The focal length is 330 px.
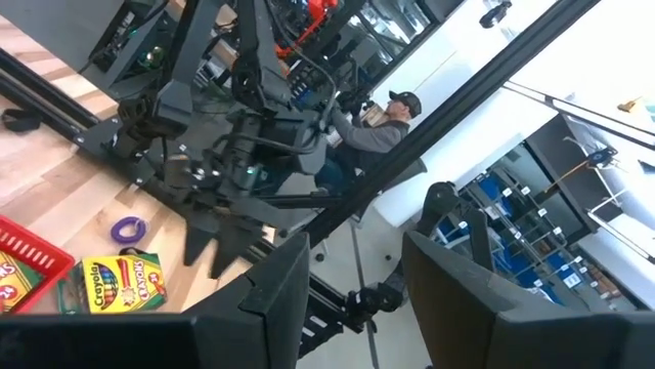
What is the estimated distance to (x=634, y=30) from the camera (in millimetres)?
2836

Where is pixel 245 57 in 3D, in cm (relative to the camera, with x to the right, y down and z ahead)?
(-11.3, -17.3, 44.1)

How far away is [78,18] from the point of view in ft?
8.045

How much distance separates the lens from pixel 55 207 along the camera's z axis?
1.513 ft

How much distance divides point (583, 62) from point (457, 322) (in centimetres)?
431.6

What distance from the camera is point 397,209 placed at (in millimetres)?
4751

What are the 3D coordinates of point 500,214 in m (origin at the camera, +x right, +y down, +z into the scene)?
(2.335, 0.369, 4.499)

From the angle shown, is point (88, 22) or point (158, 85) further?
point (88, 22)

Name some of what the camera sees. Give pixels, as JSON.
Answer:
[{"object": "person", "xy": [390, 115]}]

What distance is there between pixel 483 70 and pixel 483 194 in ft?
14.534

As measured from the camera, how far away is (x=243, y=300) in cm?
6.2

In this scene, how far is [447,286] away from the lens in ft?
0.247

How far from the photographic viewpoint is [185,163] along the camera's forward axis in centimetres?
37.5

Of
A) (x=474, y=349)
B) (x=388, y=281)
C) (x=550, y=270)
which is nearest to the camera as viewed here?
(x=474, y=349)

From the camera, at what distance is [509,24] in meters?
4.097

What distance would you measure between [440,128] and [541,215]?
4.689 m

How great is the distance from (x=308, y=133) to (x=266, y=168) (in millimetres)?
74

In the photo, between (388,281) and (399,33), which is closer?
(388,281)
